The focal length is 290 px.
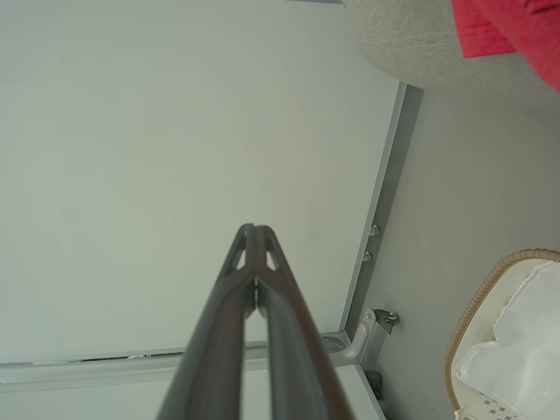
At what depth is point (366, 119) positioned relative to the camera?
678 millimetres

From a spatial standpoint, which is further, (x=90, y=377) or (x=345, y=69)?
(x=90, y=377)

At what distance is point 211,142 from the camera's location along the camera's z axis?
0.62m

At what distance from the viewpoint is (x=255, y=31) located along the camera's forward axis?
0.55 meters

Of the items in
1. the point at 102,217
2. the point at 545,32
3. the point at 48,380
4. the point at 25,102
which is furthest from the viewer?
the point at 48,380

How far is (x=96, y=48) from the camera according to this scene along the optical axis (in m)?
0.49

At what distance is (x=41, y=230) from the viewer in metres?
0.62

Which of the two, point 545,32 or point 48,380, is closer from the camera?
point 545,32

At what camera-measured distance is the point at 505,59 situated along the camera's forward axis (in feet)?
0.61

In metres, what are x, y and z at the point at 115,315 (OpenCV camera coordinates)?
(-0.482, 0.312, 0.786)

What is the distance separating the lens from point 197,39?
1.741 ft

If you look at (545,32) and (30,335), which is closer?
(545,32)

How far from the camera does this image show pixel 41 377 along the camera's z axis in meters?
0.75

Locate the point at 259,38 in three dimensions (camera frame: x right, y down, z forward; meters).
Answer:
(-0.040, -0.336, 0.555)

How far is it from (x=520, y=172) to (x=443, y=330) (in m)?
0.37

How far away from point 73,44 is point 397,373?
1100 millimetres

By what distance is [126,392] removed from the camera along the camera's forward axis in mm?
755

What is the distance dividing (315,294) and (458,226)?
17.71 inches

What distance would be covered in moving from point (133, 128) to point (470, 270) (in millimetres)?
736

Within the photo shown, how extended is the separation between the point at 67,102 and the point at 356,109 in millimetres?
610

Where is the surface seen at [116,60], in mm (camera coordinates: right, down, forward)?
(-313, -288, 510)

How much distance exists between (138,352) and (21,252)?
0.47 m

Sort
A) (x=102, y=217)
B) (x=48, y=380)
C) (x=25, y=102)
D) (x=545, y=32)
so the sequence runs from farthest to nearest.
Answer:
(x=48, y=380) > (x=102, y=217) > (x=25, y=102) > (x=545, y=32)
